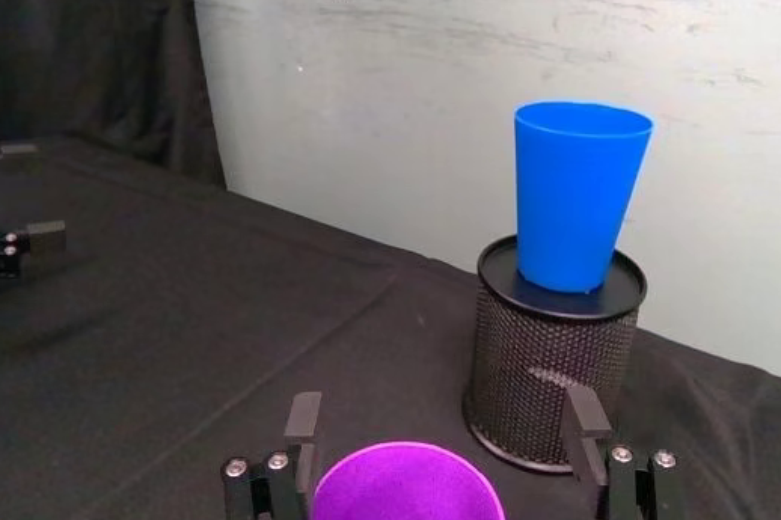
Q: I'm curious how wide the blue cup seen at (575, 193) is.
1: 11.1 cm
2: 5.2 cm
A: 2
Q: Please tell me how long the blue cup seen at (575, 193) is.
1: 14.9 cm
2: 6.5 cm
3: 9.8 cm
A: 3
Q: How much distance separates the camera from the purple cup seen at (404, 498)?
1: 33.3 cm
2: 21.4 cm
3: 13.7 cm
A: 2
